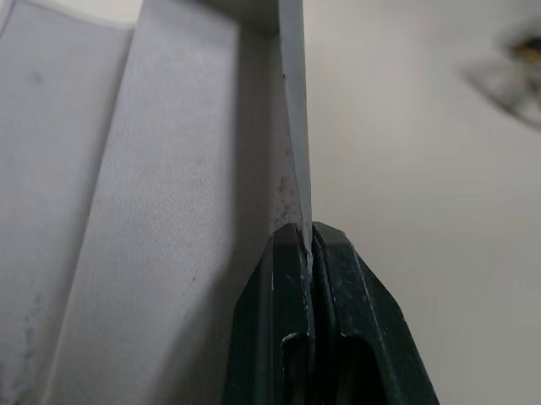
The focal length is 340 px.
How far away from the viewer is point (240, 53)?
0.135m

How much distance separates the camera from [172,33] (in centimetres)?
13.6

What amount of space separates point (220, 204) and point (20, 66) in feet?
0.331

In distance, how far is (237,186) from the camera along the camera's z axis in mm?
107

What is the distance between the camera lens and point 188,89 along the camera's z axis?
123 mm

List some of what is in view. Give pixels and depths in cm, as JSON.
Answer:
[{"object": "case", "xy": [170, 212], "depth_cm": 9.7}]

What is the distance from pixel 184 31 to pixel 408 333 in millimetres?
137

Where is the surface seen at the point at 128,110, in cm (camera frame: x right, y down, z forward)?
(-4.9, -3.2, 11.4)

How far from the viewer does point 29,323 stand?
3.16 inches

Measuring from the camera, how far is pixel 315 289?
0.228 ft

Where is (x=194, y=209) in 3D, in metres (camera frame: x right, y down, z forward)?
(-0.022, 0.002, 0.099)

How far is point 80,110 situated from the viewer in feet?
0.391

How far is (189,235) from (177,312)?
0.021m

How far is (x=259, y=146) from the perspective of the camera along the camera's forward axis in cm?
11.7

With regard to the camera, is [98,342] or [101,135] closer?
[98,342]

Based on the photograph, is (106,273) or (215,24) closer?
(106,273)

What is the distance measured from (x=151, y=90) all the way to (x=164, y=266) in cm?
6.7
